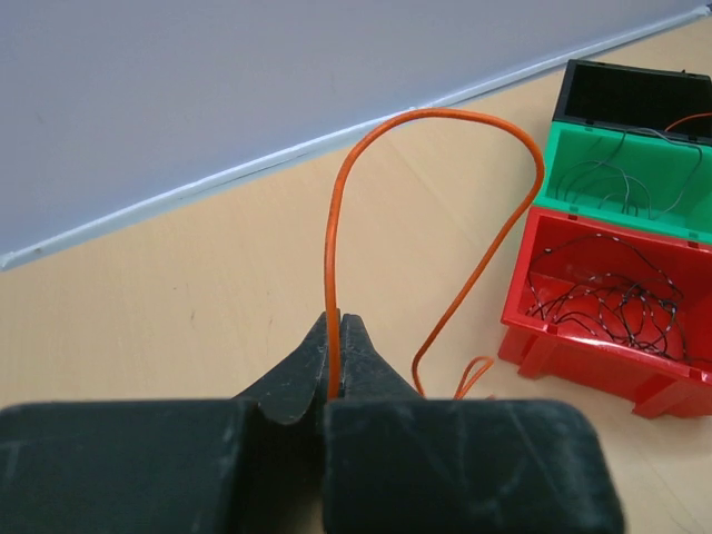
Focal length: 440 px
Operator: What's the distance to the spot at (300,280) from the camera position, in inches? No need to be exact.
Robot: It's about 17 inches away.
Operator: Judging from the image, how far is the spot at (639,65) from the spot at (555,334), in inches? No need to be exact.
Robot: About 21 inches, straight-line.
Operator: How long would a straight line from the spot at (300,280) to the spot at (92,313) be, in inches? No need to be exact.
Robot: roughly 8 inches
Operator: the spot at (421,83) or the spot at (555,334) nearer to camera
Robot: Going with the spot at (555,334).
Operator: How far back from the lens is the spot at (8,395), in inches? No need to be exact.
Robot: Somewhere near 15 inches.
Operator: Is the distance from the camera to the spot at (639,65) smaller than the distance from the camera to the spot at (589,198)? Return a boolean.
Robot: false
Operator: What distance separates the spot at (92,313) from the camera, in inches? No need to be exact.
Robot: The camera is 17 inches from the spot at (92,313).
